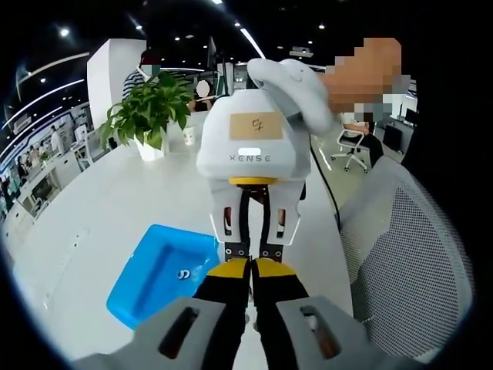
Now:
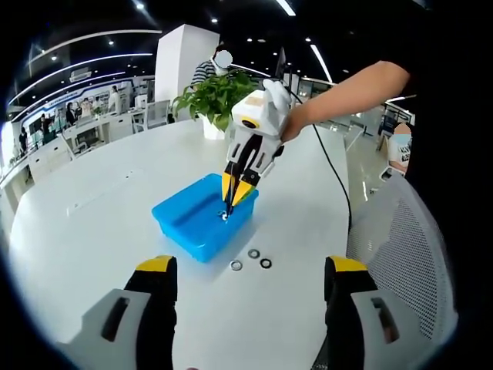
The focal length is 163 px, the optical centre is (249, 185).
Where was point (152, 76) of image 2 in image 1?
[87, 103]
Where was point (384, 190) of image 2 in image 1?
[375, 178]
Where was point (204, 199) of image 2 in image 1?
[156, 260]
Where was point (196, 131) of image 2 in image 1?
[134, 154]
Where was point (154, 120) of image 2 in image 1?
[97, 150]
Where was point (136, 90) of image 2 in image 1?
[76, 121]
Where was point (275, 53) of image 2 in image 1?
[205, 46]
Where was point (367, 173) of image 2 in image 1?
[321, 139]
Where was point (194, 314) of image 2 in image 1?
out of view
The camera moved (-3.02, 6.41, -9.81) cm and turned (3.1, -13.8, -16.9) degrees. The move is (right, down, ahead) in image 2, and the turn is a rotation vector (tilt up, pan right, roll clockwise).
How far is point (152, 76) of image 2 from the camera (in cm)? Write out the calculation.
In image 1: (87, 103)
Lens distortion: too large to triangulate
Estimated depth ≈ 364.1 cm
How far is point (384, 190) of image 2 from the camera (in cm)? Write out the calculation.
In image 1: (375, 178)
Lens distortion: too large to triangulate
Estimated depth ≈ 27.1 cm
